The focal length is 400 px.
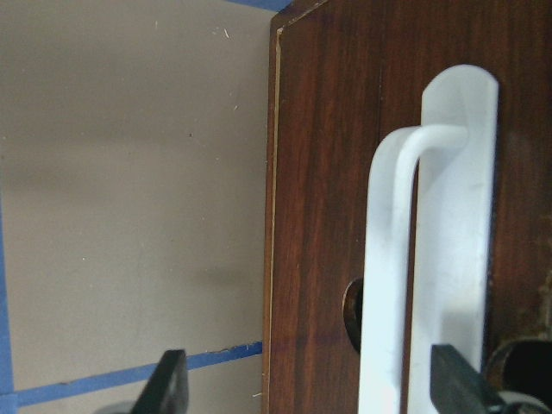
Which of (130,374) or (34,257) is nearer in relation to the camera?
(34,257)

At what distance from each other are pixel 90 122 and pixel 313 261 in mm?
153

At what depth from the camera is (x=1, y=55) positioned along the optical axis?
0.208 meters

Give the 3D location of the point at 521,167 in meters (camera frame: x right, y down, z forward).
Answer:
(0.074, -0.011, 0.123)

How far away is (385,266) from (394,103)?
80 millimetres

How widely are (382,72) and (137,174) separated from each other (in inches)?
6.09

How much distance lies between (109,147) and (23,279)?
0.287 feet

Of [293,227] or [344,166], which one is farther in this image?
[293,227]

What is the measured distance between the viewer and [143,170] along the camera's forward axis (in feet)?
0.808

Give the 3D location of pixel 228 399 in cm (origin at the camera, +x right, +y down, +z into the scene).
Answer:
(-3.8, 14.1, 28.8)

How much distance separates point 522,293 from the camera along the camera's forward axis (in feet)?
0.400

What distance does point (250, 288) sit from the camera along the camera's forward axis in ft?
0.944

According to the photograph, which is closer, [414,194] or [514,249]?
[514,249]

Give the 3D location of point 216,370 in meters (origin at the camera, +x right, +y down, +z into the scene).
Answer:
(-0.045, 0.117, 0.282)

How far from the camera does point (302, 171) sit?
0.788 ft

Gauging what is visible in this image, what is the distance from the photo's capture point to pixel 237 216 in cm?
27.8

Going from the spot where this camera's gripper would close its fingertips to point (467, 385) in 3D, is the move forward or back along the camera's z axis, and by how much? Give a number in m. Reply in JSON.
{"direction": "back", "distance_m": 0.041}

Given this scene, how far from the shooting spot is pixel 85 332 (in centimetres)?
23.9

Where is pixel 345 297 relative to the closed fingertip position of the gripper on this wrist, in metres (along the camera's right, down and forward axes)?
(0.023, -0.012, 0.047)

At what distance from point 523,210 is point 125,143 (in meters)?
0.209

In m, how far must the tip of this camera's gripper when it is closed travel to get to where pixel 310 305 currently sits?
0.077

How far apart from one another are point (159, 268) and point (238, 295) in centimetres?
6.0

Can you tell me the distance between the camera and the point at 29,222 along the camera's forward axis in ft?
0.724

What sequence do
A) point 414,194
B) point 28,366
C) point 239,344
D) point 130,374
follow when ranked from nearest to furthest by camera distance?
point 414,194 < point 28,366 < point 130,374 < point 239,344

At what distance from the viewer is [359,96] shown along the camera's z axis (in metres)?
0.192

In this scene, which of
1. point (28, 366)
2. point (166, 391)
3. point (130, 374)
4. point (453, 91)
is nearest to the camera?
point (166, 391)

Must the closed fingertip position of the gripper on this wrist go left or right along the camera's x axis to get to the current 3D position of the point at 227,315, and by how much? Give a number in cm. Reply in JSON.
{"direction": "left", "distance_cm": 4.9}
